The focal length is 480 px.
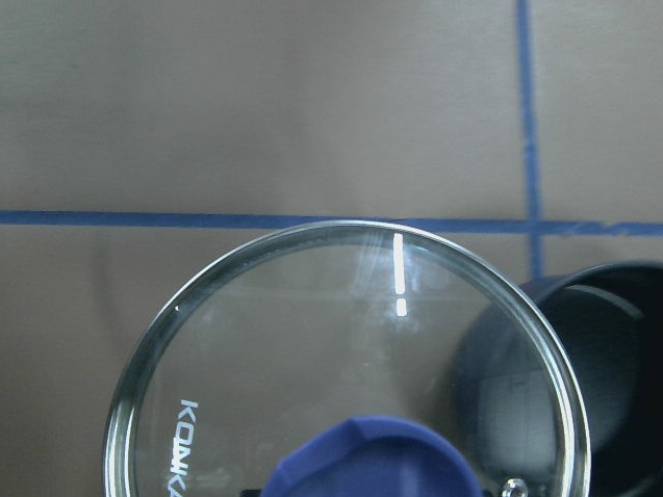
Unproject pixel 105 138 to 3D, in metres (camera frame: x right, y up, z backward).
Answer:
(-0.161, 0.079, -0.346)

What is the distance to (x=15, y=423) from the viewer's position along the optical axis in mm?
329

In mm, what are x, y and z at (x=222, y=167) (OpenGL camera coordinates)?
(-78, 57, -344)

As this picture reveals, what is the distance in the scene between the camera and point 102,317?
1.100 ft

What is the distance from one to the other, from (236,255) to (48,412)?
22.5 cm

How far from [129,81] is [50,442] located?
25.8cm

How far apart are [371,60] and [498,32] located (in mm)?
95

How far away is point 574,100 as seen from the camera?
13.69 inches

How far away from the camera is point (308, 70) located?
35.0 cm

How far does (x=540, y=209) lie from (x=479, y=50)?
12.3 centimetres

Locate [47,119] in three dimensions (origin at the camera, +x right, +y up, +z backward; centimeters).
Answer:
(-20.4, 9.3, -34.8)

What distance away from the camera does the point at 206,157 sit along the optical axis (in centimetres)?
34.5

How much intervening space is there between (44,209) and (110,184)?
5.0 cm

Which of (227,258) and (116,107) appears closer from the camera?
(227,258)

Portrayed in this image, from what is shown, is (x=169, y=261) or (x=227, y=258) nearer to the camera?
(x=227, y=258)

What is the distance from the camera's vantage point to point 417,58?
13.81 inches

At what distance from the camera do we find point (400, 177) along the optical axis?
343 mm

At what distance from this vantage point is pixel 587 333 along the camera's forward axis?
327mm

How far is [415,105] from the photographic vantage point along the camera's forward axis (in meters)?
0.348

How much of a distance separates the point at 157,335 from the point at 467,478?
0.132 meters

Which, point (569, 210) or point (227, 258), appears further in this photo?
point (569, 210)
